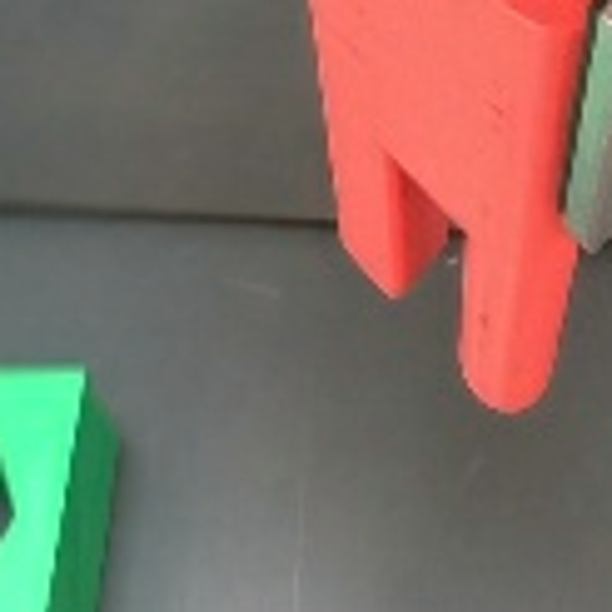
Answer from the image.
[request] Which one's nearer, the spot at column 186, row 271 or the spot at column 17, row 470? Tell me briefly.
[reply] It looks like the spot at column 17, row 470 is nearer.
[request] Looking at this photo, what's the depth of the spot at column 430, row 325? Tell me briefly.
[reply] About 37.2 cm from the camera.
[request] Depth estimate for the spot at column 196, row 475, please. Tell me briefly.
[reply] That's 35.6 cm.
